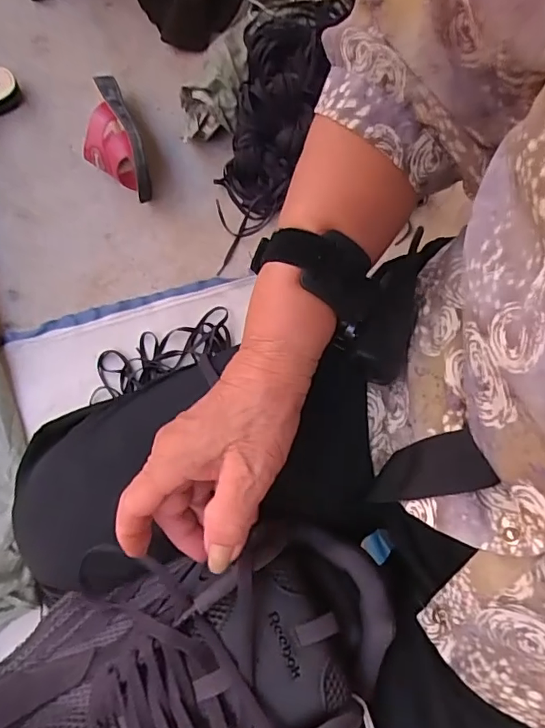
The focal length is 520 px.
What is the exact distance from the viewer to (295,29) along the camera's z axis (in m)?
0.869

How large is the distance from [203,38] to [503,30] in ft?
3.278

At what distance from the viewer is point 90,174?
2.906ft

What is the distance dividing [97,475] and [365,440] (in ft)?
0.562

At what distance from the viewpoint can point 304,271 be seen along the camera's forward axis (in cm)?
26.7

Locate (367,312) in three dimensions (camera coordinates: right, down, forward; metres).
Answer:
(0.054, -0.029, 0.292)

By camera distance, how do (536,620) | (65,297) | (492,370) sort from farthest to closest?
(65,297), (536,620), (492,370)

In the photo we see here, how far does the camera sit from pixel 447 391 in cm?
27.9

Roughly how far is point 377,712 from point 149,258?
2.355 feet

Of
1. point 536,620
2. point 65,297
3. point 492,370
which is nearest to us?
point 492,370

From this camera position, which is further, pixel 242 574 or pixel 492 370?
pixel 242 574

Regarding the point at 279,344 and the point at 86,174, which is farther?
the point at 86,174

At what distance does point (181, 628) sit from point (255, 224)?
712 millimetres

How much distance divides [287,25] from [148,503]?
0.887m

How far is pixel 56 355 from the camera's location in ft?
2.602

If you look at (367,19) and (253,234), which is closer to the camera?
(367,19)

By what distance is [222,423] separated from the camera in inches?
10.06

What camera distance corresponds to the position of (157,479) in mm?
258

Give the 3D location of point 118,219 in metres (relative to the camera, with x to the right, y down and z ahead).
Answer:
(-0.257, -0.242, 0.864)

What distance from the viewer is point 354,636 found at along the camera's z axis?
0.316 meters

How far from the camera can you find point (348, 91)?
269mm

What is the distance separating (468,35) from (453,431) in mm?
188

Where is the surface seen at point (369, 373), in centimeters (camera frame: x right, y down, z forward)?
(5.7, 0.6, 30.6)
